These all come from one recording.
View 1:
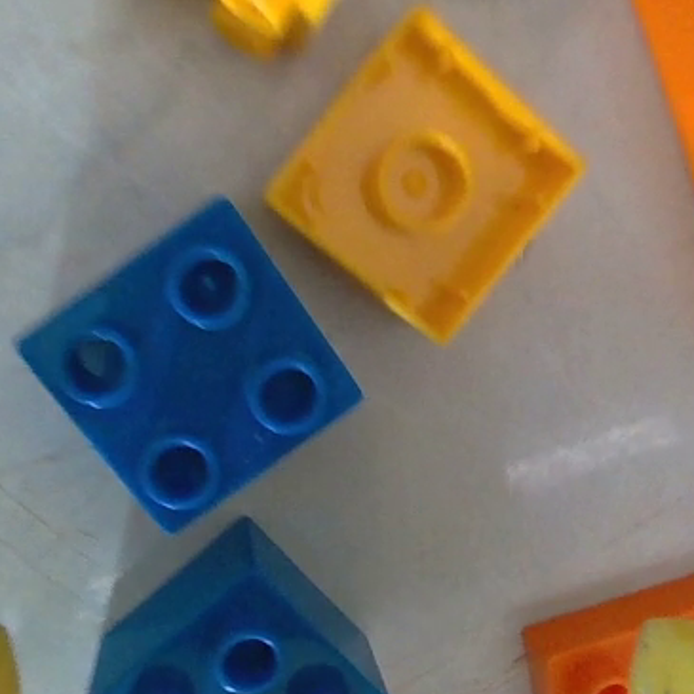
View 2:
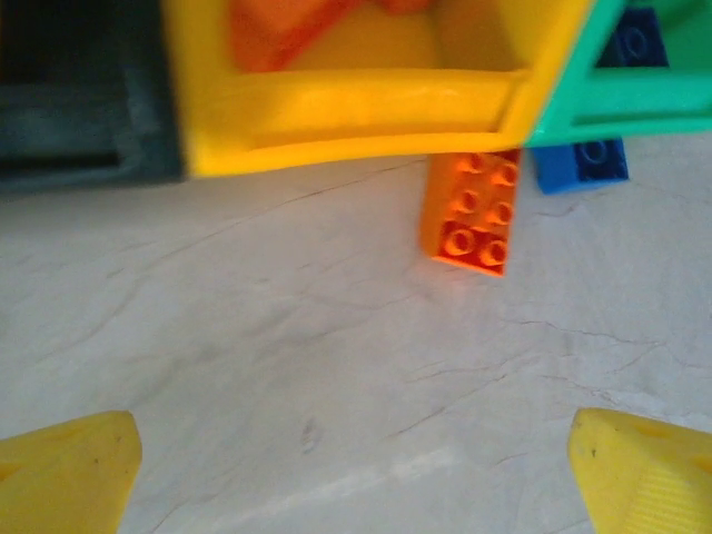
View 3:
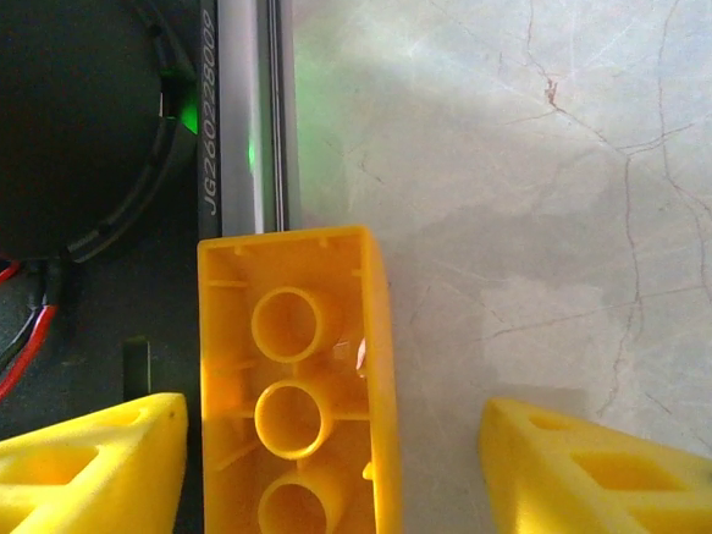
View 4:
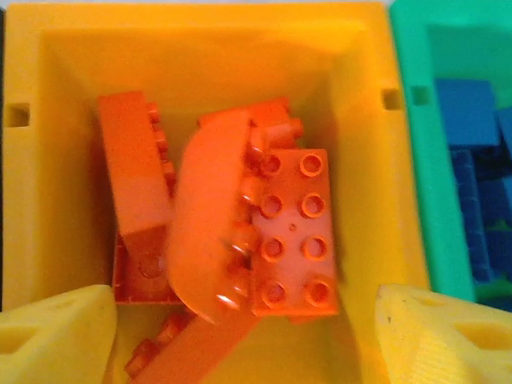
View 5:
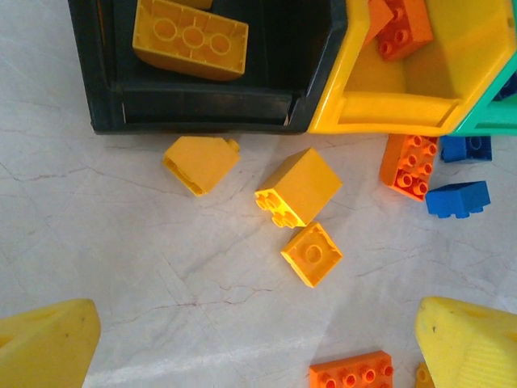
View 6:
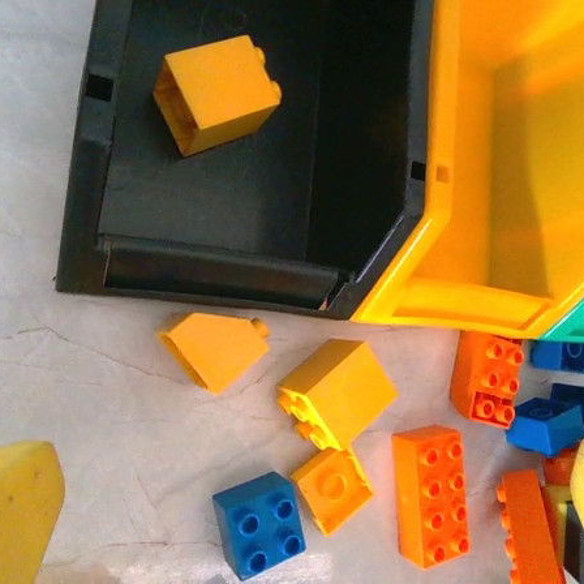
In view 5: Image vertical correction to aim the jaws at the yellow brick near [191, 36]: up
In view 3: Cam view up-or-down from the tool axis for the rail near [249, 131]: up
